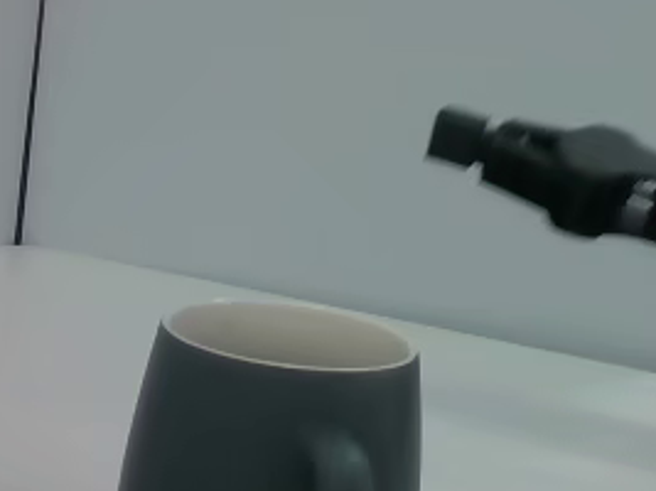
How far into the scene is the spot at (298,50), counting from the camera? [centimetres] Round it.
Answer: about 83 centimetres
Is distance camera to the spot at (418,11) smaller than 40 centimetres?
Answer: no
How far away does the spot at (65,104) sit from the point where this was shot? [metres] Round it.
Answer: about 0.88 metres
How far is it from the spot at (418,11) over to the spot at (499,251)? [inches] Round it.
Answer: about 5 inches
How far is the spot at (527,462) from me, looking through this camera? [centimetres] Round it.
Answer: about 64 centimetres
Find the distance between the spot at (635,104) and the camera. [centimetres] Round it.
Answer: about 79 centimetres
